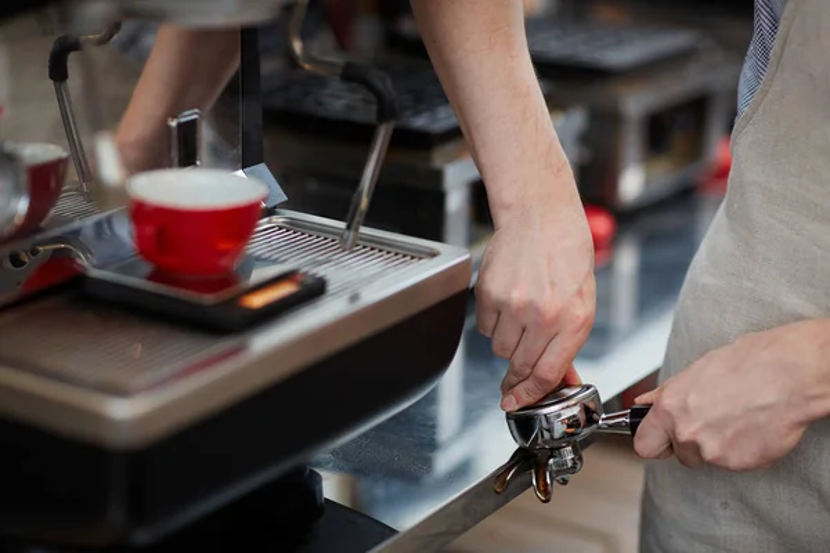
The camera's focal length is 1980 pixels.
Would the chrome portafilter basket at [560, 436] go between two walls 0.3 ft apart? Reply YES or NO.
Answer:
YES
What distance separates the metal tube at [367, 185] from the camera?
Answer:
The camera is separated from the metal tube at [367, 185] by 5 ft.
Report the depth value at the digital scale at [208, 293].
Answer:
In camera coordinates, the digital scale at [208, 293] has a depth of 4 ft.
